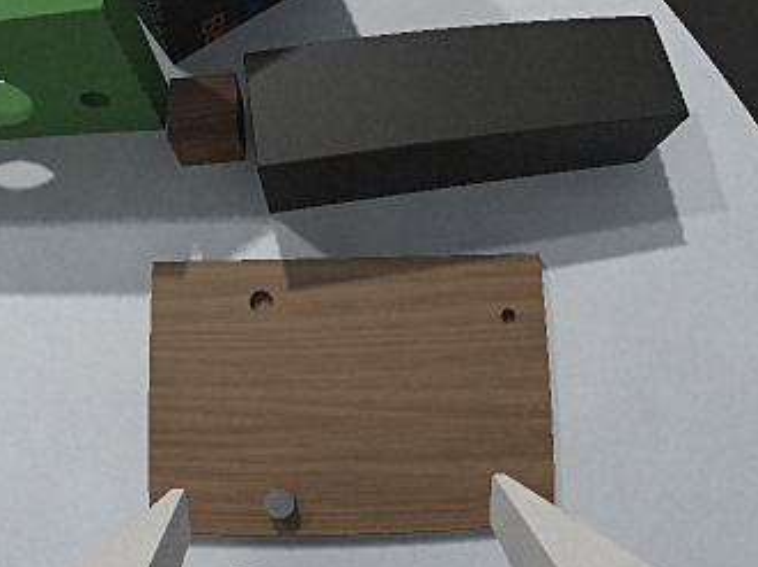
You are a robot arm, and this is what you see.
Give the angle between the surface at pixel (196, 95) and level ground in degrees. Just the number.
0

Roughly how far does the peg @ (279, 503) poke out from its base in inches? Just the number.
0.4

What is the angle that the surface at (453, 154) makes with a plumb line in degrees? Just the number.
0

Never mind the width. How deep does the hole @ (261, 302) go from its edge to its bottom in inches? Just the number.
0.2

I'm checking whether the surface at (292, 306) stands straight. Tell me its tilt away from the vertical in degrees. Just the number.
90

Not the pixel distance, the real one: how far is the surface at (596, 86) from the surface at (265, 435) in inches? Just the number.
8.3

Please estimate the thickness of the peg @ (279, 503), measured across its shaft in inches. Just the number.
0.5

